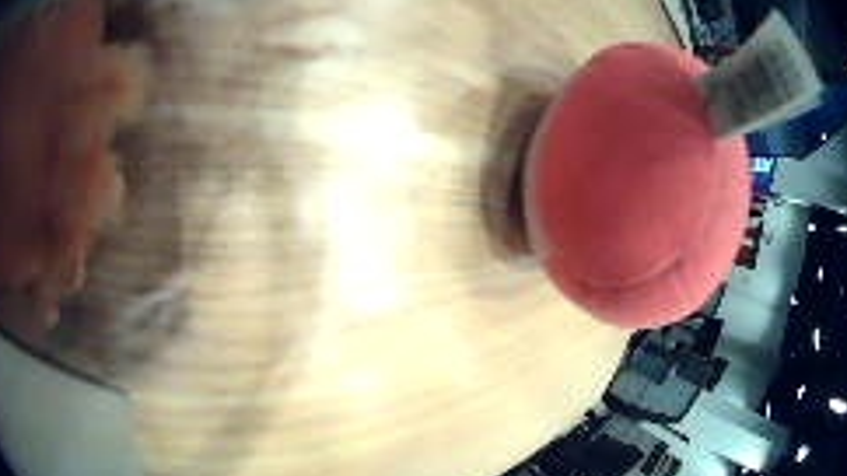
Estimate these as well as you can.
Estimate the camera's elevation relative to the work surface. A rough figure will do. 9 cm
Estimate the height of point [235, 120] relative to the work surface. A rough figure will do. 0 cm
